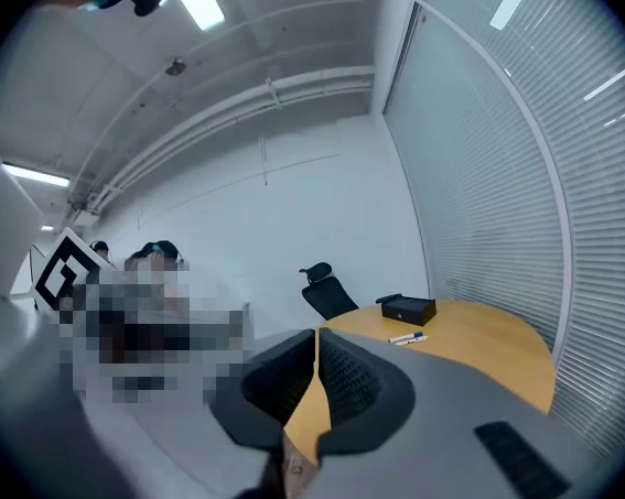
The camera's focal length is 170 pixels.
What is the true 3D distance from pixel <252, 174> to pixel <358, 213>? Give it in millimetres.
1396
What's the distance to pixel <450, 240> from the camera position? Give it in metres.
1.016
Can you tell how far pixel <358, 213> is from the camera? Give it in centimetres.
174.9
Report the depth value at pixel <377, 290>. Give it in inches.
66.4
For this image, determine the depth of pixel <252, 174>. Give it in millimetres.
1952
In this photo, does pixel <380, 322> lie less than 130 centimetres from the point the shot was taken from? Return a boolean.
True
